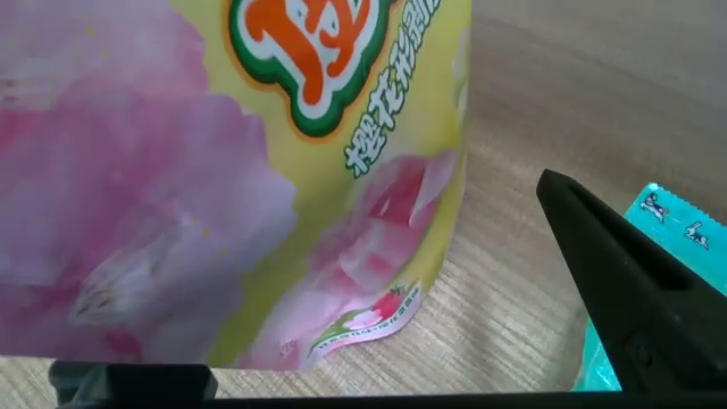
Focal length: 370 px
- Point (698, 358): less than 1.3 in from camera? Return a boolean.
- false
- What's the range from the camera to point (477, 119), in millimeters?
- about 223 mm
